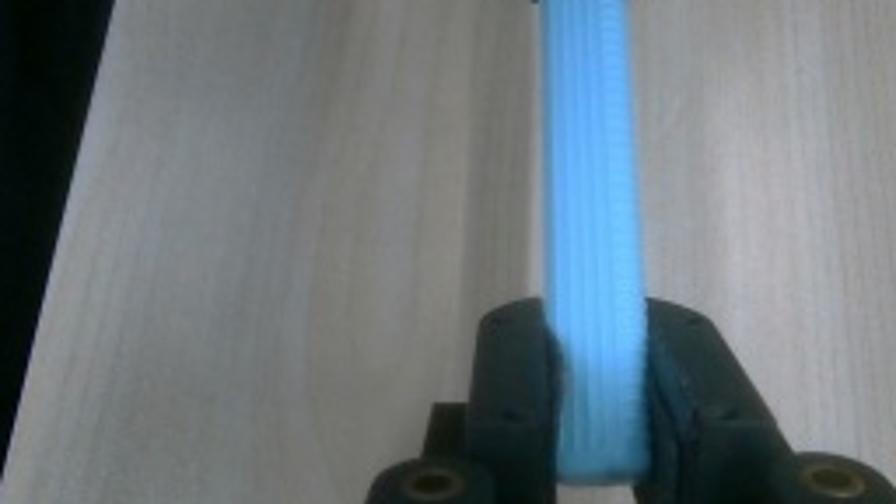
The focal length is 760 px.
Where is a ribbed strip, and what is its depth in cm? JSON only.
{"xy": [593, 365], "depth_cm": 8.7}
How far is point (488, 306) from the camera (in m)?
0.14
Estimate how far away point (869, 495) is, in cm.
6.7
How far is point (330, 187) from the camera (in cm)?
14.5
